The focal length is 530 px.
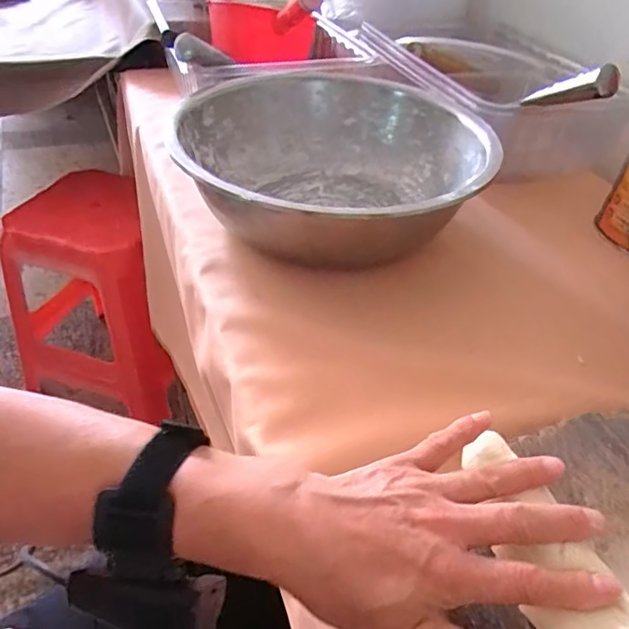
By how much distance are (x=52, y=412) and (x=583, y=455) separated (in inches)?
12.60

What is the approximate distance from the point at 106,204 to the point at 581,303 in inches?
33.60

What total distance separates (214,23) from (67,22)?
22.21 inches

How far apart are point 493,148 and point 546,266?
0.15 meters

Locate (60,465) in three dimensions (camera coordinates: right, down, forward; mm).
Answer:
(-119, 71, 247)

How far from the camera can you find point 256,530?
0.772 feet

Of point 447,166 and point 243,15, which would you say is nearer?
point 447,166

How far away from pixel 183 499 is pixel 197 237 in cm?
37.4

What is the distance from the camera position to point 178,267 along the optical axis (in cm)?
56.3

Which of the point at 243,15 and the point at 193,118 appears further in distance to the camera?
the point at 243,15

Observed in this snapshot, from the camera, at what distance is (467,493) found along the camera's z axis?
0.878ft

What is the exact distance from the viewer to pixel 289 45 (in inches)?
33.26

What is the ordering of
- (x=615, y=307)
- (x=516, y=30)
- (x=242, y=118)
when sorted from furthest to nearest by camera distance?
(x=516, y=30)
(x=242, y=118)
(x=615, y=307)

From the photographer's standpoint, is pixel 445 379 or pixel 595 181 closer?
pixel 445 379

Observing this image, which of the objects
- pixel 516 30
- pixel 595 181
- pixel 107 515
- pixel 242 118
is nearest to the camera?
pixel 107 515

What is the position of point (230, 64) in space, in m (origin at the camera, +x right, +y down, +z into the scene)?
(-0.105, -0.312, 0.659)

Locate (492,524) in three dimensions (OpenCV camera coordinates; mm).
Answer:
(85, 101, 253)

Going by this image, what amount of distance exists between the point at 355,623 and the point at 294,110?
60.6 cm

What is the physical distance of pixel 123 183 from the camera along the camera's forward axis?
3.504 feet

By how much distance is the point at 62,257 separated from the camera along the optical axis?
977mm

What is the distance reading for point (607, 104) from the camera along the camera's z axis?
69.1cm

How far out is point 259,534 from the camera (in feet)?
0.77

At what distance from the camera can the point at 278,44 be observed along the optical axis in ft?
2.74
